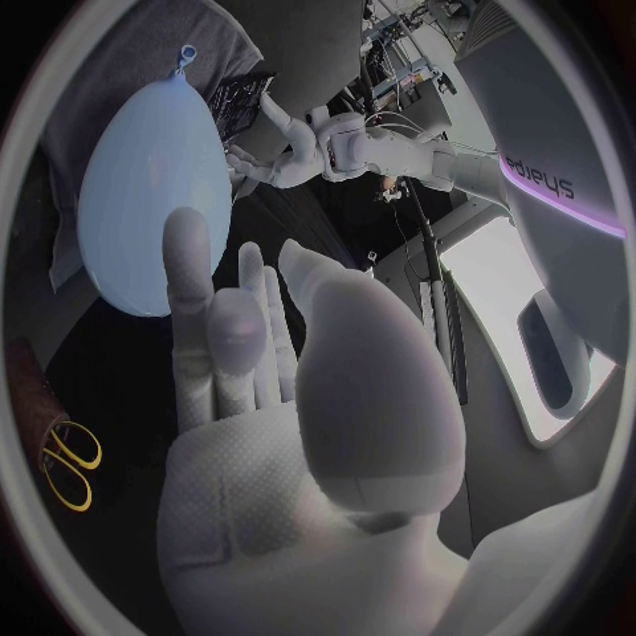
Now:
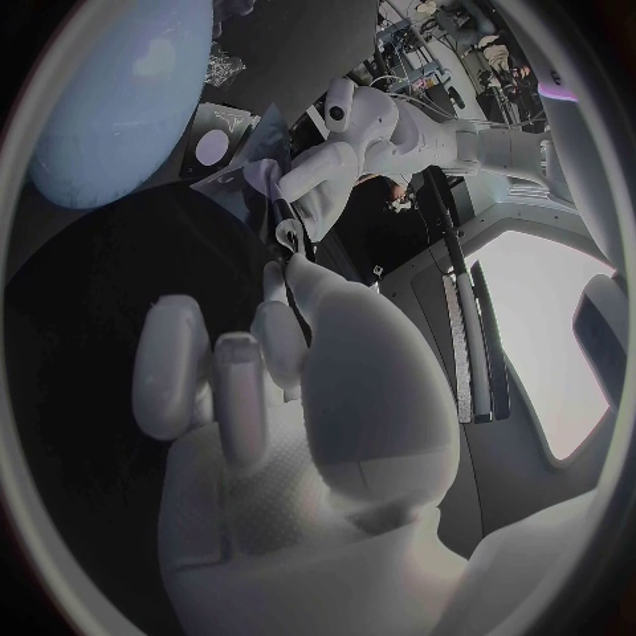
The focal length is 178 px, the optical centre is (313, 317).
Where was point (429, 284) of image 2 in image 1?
[422, 269]
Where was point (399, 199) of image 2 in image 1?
[389, 190]
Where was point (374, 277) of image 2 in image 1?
[368, 262]
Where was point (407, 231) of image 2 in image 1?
[400, 216]
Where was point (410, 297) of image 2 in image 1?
[403, 282]
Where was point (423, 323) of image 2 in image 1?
[415, 308]
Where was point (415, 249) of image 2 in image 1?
[408, 234]
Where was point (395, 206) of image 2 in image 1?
[385, 196]
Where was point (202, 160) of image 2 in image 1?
hidden
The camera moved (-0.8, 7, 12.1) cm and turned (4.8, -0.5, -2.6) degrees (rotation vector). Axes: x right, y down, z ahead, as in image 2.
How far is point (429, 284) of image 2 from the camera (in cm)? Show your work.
Same point in image 1: (422, 269)
Lens distortion: too large to triangulate
Depth by eye ≈ 204.2 cm
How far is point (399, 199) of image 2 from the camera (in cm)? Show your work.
Same point in image 1: (389, 190)
Lens distortion: too large to triangulate
Depth by eye ≈ 153.3 cm
